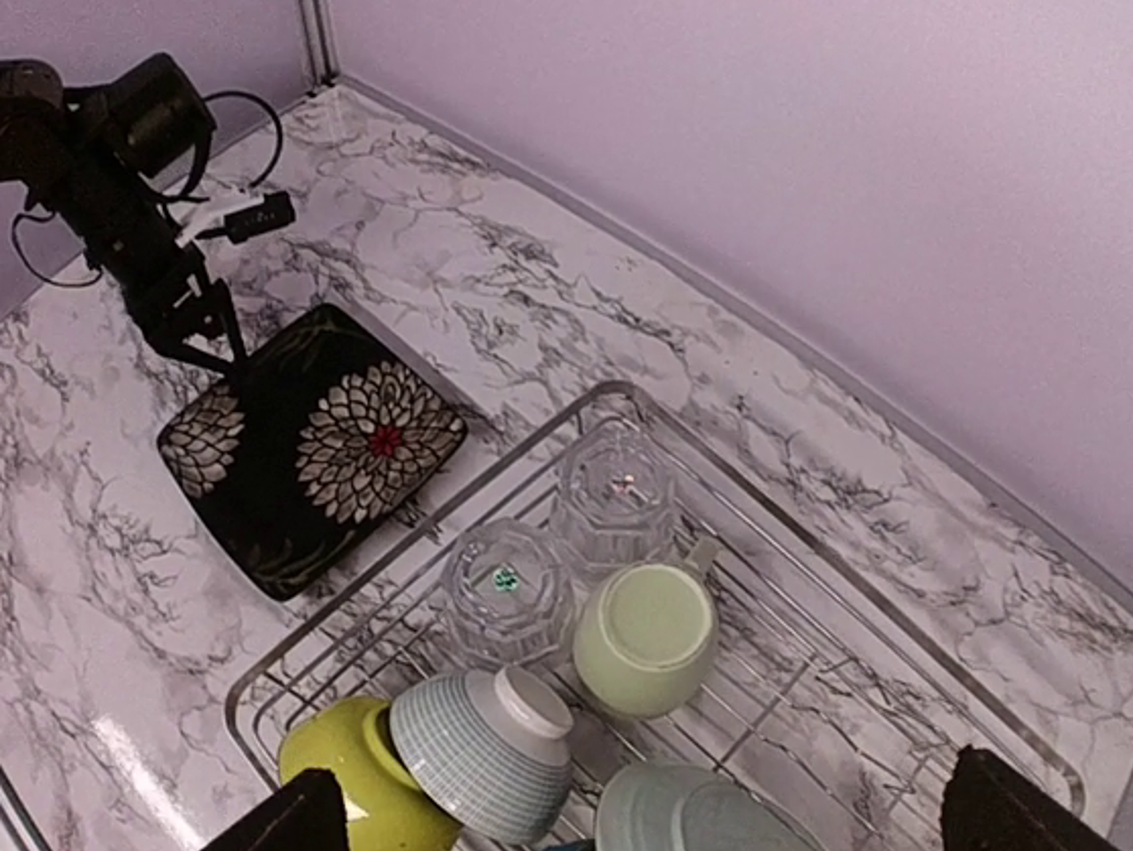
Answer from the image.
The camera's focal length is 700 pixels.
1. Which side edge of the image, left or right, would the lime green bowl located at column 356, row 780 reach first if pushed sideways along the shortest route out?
left
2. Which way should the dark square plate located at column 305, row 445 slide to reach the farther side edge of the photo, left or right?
right
